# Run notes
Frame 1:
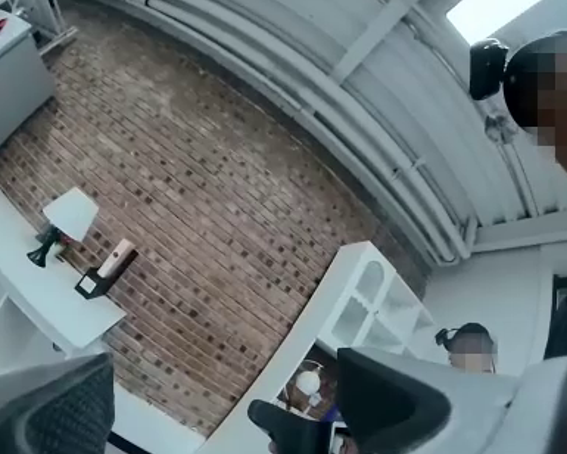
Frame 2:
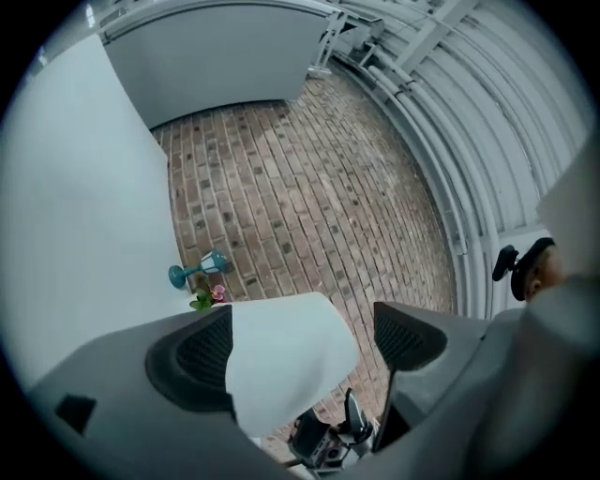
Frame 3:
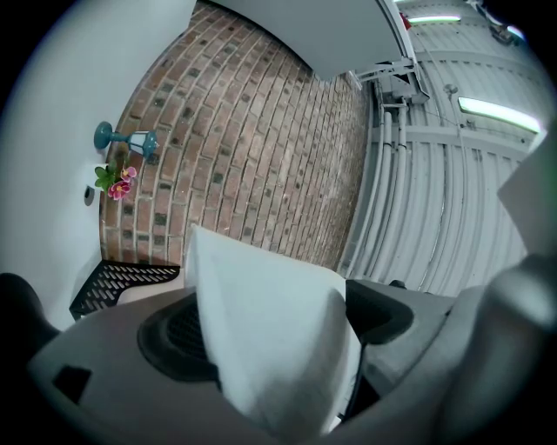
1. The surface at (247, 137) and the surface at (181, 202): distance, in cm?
about 35.2 centimetres
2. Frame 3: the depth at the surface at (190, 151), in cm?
about 35.9 centimetres
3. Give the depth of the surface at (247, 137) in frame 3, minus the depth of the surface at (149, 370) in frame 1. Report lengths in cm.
-43.5 centimetres
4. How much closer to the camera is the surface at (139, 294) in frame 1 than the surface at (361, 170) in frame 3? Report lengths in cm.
26.8 centimetres
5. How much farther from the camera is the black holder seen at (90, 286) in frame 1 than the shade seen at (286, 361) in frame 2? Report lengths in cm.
56.2 centimetres
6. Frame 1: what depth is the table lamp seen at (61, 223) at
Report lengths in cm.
about 55.2 centimetres
